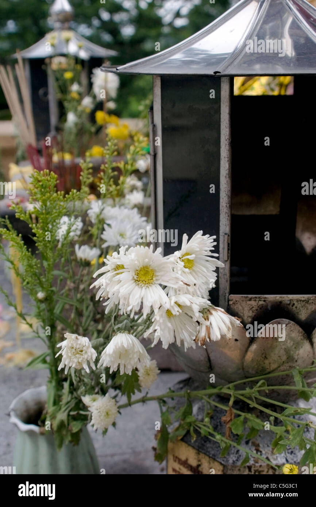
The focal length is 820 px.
Measure how much further back the green ceramic vase at (44,444) is relative to the small white wildflower at (76,353). Give it in cm.
11.8
how far the spot at (216,351) from the small white wildflower at (76,353)
Give it in cm.
13.3
How far is the drooping white flower at (143,280) from me, looking through this camera in cm?
66.4
How far does the spot at (206,123) lie from the point of view of this shot in cm?
71.8
Now find how far the green ceramic vase at (44,444) is from the drooping white flower at (143,280). Give it in cm.
24.6
Find the distance between the spot at (216,351) and the camera. Give it in cm.
74.5
What distance is there between the spot at (266,69) and the spot at (270,11) in cm?
10.2
In this picture, how far from the camera is the spot at (270,11) in cm?
72.9
